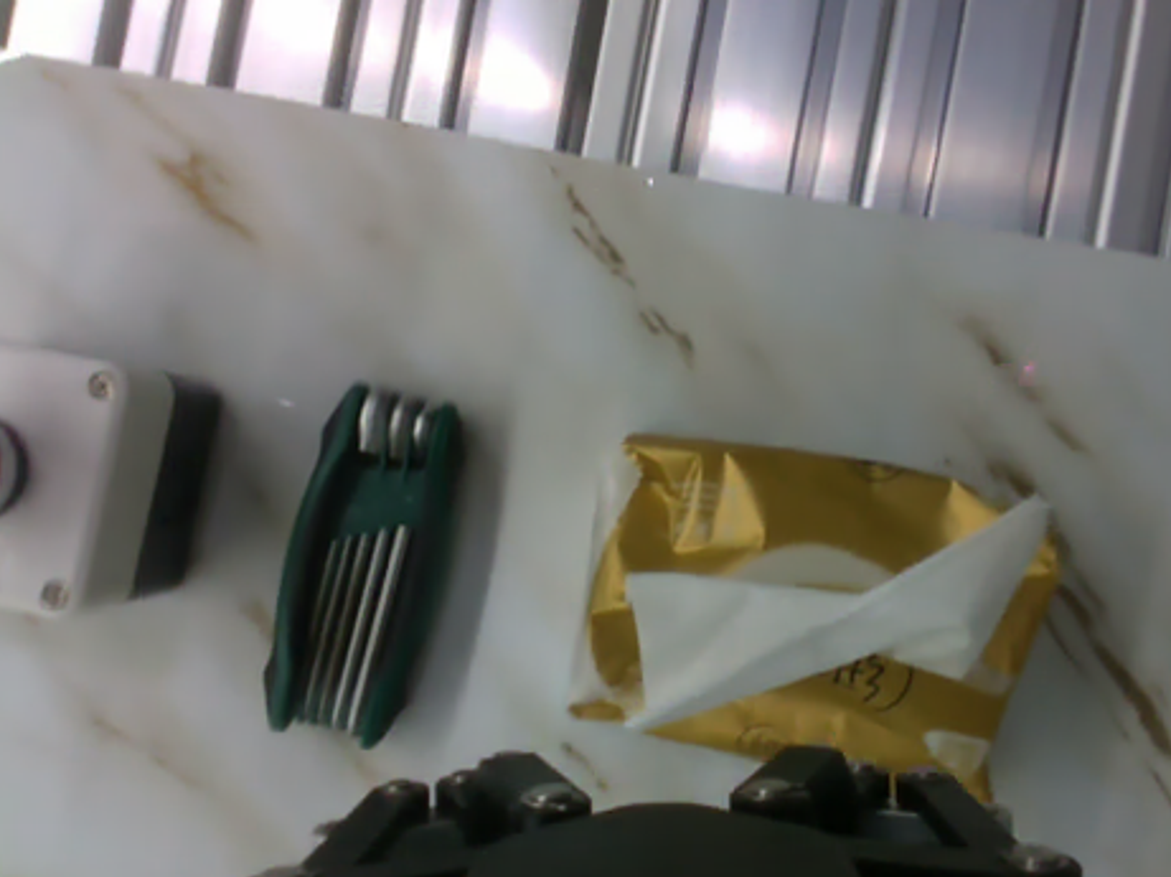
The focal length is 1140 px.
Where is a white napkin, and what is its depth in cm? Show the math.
Location: (737, 636)
Edges: (641, 655), (1020, 583)
Size in the image = √((1020 − 641)² + (655 − 583)²) = 386 px
True size ≈ 10.0 cm
Distance from the camera = focal length × true size / size in the image = 1140 × 10.0 / 386 = 29.5 cm
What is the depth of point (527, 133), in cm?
38.6
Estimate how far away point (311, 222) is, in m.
0.382
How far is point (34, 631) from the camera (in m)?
0.378
